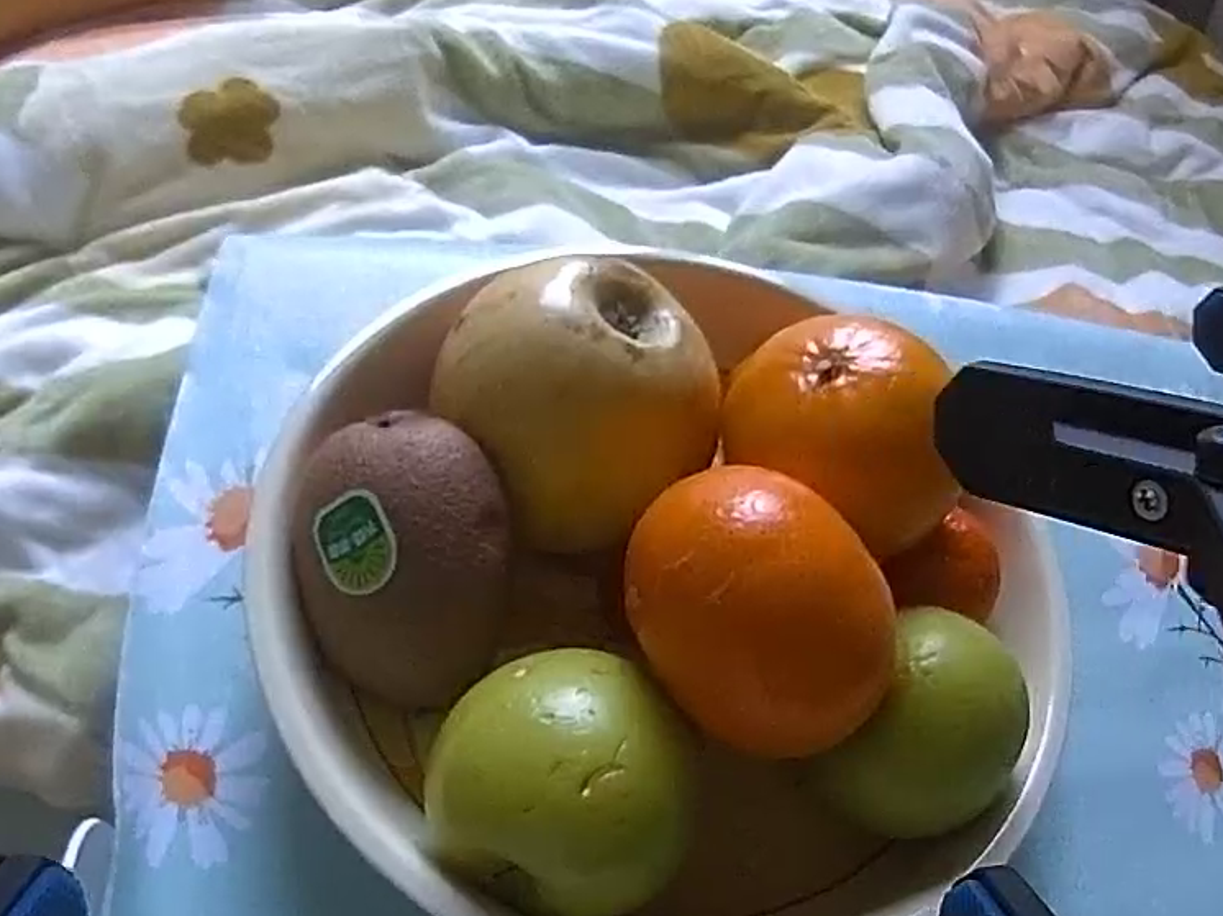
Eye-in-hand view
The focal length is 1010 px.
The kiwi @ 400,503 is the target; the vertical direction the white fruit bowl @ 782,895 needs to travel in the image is up.
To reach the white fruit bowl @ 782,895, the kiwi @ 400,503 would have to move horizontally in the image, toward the right.
